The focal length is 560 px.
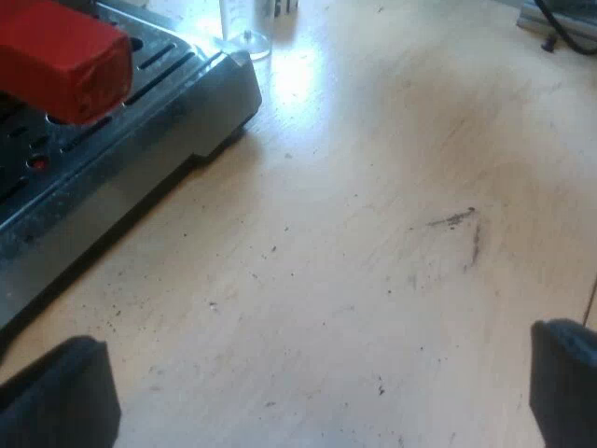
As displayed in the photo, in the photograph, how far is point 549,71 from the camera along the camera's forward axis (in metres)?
0.49

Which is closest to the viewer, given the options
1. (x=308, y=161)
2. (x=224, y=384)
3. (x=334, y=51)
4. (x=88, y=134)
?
(x=224, y=384)

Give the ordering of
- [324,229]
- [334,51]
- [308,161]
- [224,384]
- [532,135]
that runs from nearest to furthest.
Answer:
[224,384] < [324,229] < [308,161] < [532,135] < [334,51]

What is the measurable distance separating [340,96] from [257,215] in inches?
5.68

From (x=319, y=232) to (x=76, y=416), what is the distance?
0.839 feet

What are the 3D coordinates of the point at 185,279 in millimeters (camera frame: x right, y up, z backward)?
(-69, -23, -321)

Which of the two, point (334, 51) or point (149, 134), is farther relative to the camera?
point (334, 51)

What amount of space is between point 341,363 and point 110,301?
0.13 metres

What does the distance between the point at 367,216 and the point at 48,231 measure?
188 millimetres

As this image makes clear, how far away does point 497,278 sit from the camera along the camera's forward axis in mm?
341

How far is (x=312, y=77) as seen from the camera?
0.46m

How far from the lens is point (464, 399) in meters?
0.29

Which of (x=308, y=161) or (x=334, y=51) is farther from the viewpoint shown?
(x=334, y=51)

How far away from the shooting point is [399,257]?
346 millimetres

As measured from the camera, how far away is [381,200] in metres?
0.38

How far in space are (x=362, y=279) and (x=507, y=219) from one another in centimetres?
11.4

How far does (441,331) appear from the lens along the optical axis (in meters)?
0.31

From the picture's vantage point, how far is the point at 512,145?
0.42m

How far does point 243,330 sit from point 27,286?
0.11 metres

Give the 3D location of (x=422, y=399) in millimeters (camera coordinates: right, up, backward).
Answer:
(58, -81, -287)

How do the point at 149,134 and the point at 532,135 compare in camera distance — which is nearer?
the point at 149,134

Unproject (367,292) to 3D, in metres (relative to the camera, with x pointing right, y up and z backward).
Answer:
(0.036, -0.031, -0.326)

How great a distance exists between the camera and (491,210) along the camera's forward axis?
0.38 m
